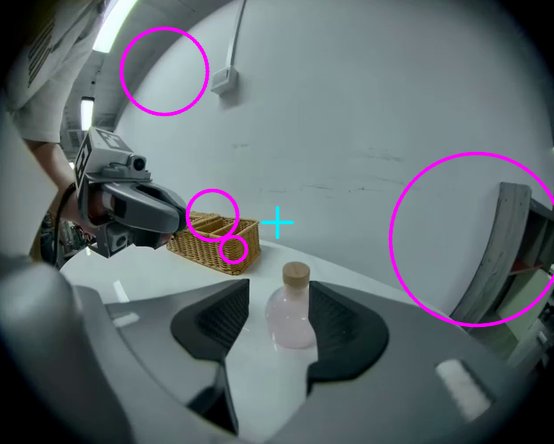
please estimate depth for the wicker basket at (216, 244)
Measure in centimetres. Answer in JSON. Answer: {"result_cm": 29.7}
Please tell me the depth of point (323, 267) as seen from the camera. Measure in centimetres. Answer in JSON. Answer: {"result_cm": 35.2}
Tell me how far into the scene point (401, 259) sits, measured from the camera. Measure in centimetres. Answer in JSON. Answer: {"result_cm": 31.8}
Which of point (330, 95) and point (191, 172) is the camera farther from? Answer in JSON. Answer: {"result": "point (191, 172)"}
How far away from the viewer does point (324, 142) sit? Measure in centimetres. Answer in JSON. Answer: {"result_cm": 32.2}
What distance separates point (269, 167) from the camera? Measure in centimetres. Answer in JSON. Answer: {"result_cm": 40.5}
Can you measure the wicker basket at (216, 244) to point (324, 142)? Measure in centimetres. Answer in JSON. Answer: {"result_cm": 38.7}
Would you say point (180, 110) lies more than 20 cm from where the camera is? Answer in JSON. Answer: {"result": true}
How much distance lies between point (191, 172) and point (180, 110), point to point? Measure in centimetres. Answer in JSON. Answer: {"result_cm": 36.4}
